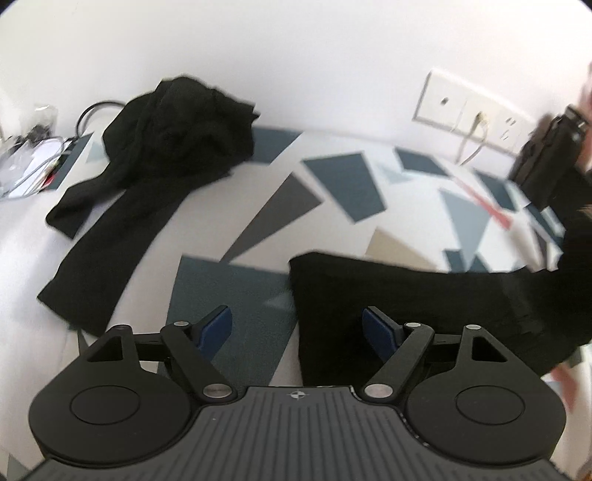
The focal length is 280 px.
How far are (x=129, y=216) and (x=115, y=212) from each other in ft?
0.062

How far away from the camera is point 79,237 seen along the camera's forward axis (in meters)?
0.226

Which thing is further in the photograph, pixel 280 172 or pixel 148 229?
pixel 280 172

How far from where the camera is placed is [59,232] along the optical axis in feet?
0.750

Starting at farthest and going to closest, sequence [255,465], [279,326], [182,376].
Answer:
[279,326] → [182,376] → [255,465]

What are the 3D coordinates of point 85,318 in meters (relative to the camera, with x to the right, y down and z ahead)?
(-0.171, 0.061, 0.169)

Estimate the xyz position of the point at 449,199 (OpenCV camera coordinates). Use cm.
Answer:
(23.2, -6.6, 37.0)

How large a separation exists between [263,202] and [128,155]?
16.7 centimetres

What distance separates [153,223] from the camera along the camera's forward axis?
0.249 metres

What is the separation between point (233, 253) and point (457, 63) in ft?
1.497

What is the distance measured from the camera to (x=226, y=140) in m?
0.301

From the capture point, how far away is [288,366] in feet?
0.612

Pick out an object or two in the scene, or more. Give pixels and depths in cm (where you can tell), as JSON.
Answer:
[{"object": "geometric-patterned tabletop", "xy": [333, 177], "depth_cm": 35.0}, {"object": "long black knit garment", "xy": [424, 296]}]

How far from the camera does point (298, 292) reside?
0.739ft

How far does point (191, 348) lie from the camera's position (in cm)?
8.1

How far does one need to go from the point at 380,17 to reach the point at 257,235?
36.3 centimetres

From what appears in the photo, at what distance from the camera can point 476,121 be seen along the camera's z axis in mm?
401

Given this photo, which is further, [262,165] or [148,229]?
[262,165]
